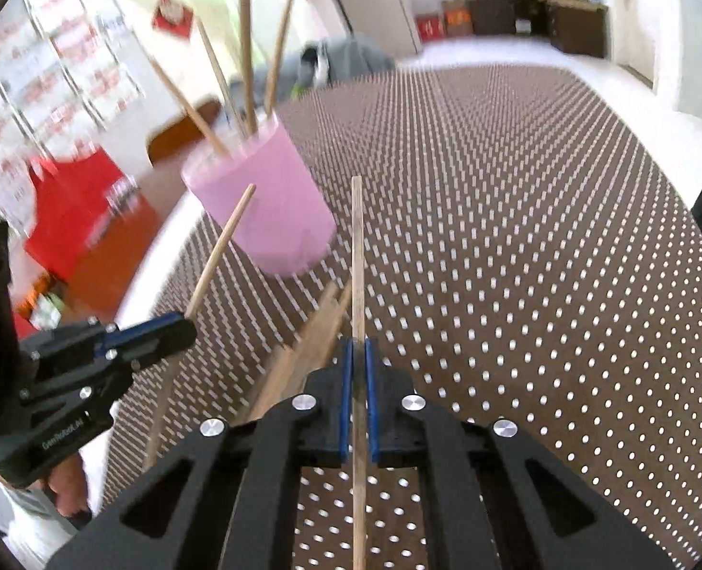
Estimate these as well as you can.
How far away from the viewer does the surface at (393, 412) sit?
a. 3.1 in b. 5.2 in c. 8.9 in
a

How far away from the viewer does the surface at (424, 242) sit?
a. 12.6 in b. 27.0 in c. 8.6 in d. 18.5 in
c

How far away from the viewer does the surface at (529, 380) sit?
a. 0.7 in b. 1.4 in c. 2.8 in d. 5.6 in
d

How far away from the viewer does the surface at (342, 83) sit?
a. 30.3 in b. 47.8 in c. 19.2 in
c

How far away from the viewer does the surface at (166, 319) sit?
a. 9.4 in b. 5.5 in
b

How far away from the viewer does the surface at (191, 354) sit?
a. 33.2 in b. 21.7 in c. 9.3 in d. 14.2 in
c

